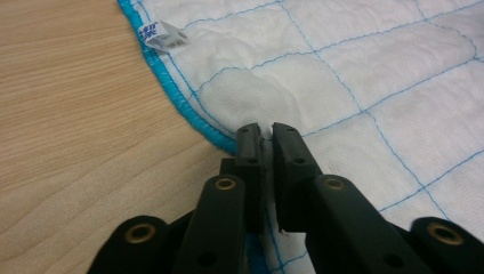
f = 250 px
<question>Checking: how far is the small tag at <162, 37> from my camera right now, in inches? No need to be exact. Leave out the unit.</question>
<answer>5</answer>
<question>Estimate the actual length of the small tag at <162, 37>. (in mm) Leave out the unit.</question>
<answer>28</answer>
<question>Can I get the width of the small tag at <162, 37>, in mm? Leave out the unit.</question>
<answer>16</answer>
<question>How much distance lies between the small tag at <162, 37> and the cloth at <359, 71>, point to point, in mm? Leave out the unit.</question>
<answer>114</answer>
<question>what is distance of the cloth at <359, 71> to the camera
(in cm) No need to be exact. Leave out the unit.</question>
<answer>14</answer>
